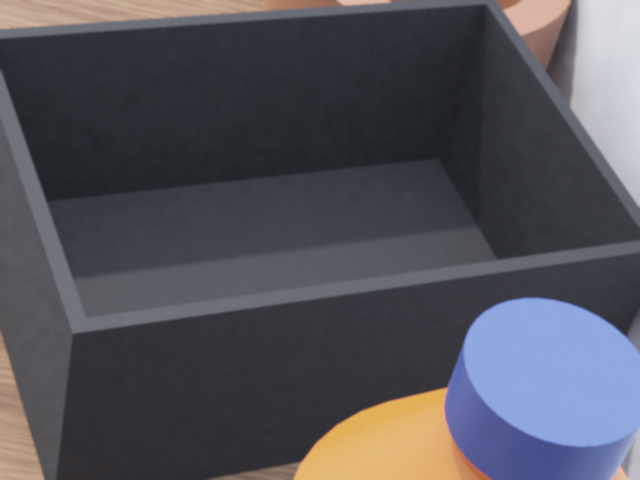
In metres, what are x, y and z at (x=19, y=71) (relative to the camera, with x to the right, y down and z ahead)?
(-0.083, -0.047, 0.435)

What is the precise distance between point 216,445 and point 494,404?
180 mm

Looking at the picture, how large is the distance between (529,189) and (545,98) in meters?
0.03

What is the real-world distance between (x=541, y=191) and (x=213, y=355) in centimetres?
13.1

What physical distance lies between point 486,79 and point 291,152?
0.07m

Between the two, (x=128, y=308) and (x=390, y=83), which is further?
(x=390, y=83)

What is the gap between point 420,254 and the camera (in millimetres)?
488

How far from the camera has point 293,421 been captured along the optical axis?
410 mm

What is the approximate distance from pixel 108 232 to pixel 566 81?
0.17 meters

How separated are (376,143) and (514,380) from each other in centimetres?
27.2

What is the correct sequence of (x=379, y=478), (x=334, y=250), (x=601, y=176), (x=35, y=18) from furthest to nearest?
(x=35, y=18) → (x=334, y=250) → (x=601, y=176) → (x=379, y=478)

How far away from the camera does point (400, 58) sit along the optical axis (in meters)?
0.48

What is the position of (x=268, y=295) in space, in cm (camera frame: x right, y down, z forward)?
(-1.2, 1.3, 37.4)

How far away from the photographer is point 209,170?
0.49 m

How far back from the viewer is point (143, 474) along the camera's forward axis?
40.3 centimetres

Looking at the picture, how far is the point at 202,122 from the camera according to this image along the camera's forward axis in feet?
1.55

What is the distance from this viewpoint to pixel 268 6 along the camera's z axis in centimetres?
53.9

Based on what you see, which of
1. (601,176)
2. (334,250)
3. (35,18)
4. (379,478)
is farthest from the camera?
(35,18)

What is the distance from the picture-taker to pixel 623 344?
25.0 cm

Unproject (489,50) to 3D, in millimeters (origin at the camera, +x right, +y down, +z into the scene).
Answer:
(52, -58, 481)

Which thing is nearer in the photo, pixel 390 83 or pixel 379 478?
pixel 379 478

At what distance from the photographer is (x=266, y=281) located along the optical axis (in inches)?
18.39
